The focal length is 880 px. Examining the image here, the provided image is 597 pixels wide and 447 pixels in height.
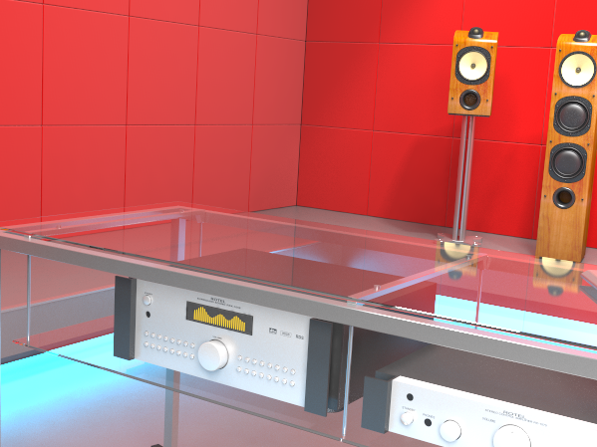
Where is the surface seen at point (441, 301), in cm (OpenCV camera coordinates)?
(20, 11, 122)

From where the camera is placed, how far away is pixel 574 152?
3969mm

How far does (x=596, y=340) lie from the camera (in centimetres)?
106

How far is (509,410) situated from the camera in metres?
1.15

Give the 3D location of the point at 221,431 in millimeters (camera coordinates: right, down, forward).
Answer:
(-217, 589, 2494)

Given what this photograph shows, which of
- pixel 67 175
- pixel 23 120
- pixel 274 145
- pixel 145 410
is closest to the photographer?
pixel 145 410

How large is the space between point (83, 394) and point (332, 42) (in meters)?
3.09

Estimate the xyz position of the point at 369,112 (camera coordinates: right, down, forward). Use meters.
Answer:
(0.41, -0.64, 5.14)

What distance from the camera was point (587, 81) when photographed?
3915 mm

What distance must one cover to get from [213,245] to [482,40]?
9.68ft

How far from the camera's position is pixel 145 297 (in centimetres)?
148

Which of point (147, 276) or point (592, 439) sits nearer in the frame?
point (592, 439)

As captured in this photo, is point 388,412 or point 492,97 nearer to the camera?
point 388,412

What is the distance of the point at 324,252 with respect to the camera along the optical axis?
154 centimetres

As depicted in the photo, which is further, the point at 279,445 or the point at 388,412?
the point at 279,445

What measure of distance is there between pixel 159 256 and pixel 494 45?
10.1 feet

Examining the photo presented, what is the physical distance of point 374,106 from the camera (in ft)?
16.8

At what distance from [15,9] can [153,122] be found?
0.94 metres

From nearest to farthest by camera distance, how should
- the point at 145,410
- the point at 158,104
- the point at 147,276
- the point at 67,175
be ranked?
the point at 147,276
the point at 145,410
the point at 67,175
the point at 158,104

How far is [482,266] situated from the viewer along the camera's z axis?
150cm

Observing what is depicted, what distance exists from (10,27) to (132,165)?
0.92 metres

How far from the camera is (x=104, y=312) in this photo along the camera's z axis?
3062mm

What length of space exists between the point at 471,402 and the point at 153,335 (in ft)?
1.86
